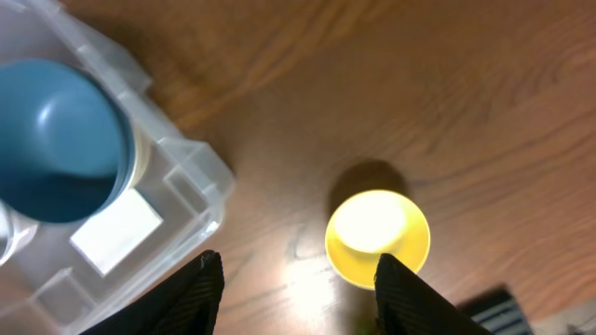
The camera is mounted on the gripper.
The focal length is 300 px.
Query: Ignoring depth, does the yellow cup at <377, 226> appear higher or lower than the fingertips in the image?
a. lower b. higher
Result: b. higher
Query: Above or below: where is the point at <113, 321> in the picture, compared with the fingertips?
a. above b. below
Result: b. below
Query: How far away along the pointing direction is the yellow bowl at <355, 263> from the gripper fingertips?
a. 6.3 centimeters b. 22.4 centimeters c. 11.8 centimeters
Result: b. 22.4 centimeters
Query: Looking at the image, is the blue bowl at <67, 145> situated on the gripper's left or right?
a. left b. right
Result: a. left
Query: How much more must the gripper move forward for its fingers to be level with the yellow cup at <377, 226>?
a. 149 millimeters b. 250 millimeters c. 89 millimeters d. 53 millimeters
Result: b. 250 millimeters
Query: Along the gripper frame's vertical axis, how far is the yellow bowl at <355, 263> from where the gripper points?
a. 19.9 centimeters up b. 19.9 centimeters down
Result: b. 19.9 centimeters down
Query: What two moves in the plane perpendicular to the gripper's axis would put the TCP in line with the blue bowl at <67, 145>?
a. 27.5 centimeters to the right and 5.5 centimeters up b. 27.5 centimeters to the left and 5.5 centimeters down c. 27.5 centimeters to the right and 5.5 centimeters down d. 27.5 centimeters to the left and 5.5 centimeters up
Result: b. 27.5 centimeters to the left and 5.5 centimeters down
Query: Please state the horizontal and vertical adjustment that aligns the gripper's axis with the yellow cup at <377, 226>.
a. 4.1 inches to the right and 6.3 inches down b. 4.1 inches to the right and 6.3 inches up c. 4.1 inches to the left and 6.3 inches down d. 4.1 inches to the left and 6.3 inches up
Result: a. 4.1 inches to the right and 6.3 inches down
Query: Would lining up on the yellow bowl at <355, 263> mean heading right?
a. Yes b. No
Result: a. Yes
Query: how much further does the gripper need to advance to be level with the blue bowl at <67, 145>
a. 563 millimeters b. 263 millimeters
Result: b. 263 millimeters
